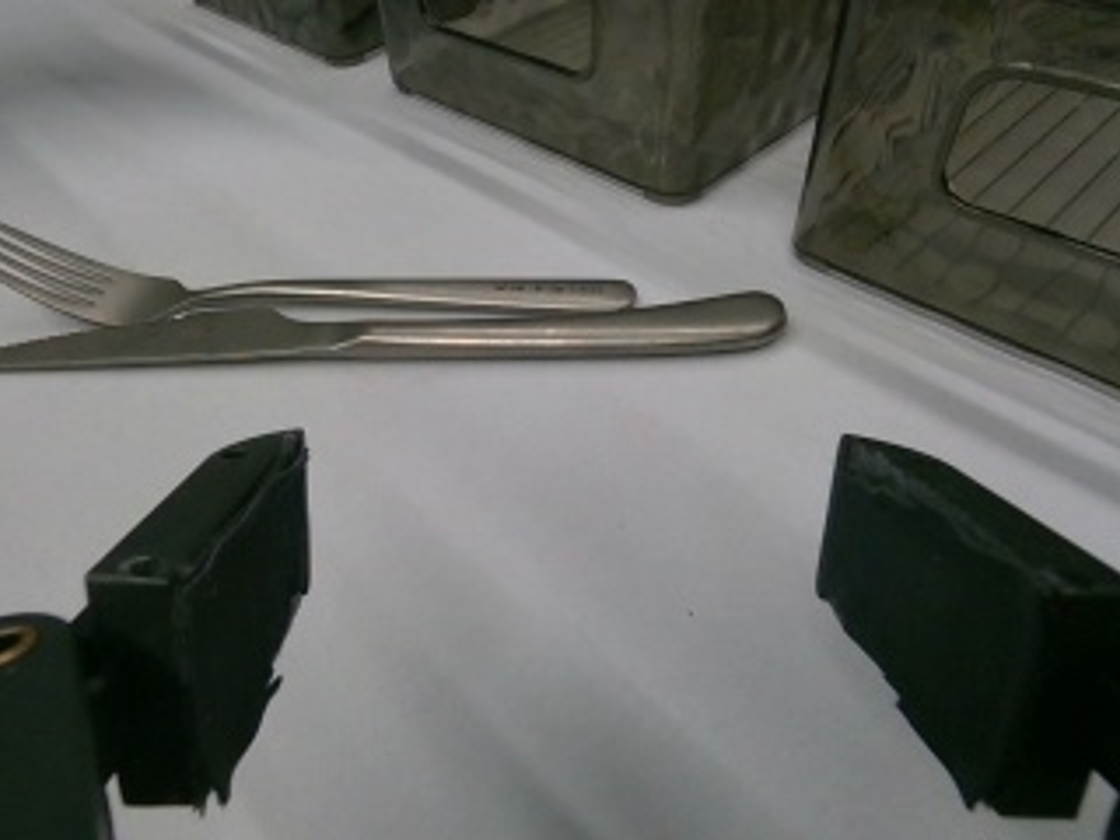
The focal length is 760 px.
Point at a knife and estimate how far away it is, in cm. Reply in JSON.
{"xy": [733, 323], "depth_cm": 18.8}
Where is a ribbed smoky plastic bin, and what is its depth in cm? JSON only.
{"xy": [1016, 187], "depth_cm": 22.2}
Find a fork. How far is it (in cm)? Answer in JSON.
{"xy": [110, 295], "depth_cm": 22.7}
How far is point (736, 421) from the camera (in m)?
0.172
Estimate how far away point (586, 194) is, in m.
0.242
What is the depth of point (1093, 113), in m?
0.248
